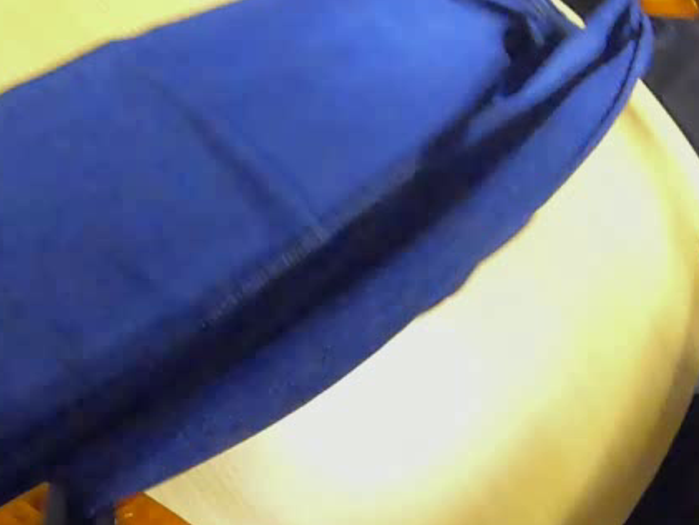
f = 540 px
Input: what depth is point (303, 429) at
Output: It's roughly 23.3 centimetres from the lens.
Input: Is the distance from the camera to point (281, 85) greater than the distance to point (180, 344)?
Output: yes
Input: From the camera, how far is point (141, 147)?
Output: I'd say 23.9 centimetres.
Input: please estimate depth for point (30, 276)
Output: About 19.0 centimetres.
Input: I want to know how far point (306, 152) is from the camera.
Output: I'd estimate 28.4 centimetres.
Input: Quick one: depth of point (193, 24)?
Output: Close to 28.8 centimetres.
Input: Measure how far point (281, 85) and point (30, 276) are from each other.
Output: Close to 18.9 centimetres.
